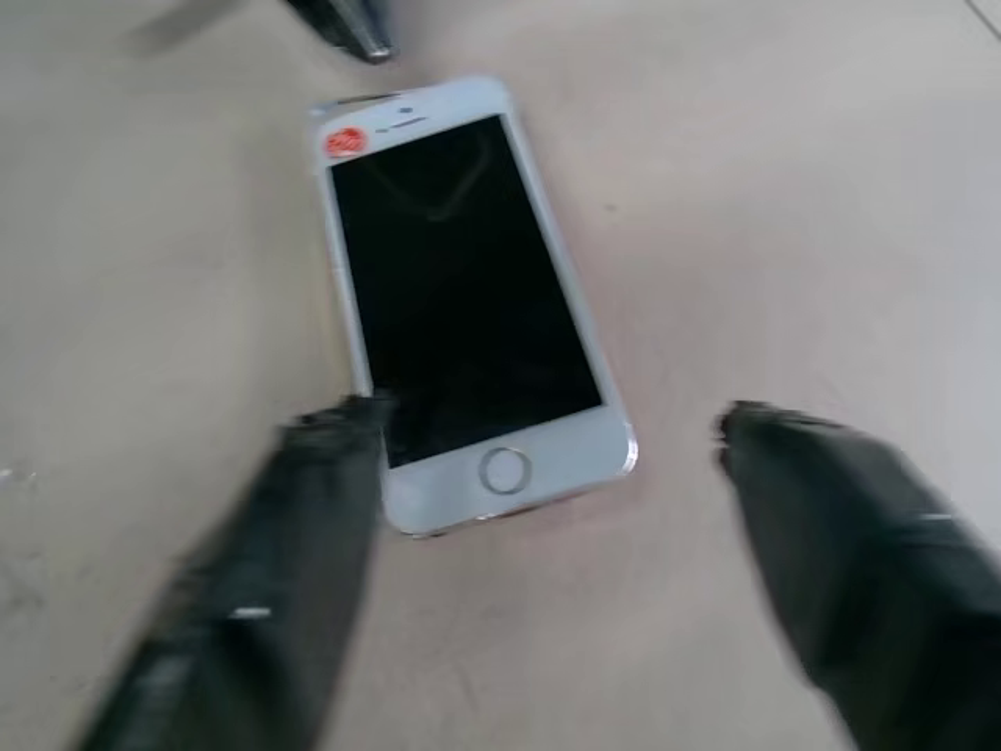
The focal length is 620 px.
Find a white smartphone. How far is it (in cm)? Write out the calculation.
Location: (488, 431)
Opposite edges: (349, 331), (571, 272)
Size in pixels = sqrt((571 - 349)**2 + (331 - 272)**2) = 230 px
Real size ~ 5.8 cm
Distance from the camera = focal length * real size / size in pixels = 620 * 5.8 / 230 = 15.6 cm
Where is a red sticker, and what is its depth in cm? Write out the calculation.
Location: (346, 141)
Opposite edges: (326, 146), (364, 137)
Size in pixels = sqrt((364 - 326)**2 + (146 - 137)**2) = 39 px
Real size ~ 1.1 cm
Distance from the camera = focal length * real size / size in pixels = 620 * 1.1 / 39 = 17.5 cm
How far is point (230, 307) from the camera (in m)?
0.166
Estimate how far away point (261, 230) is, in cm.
17.4
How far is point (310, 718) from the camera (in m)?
0.068
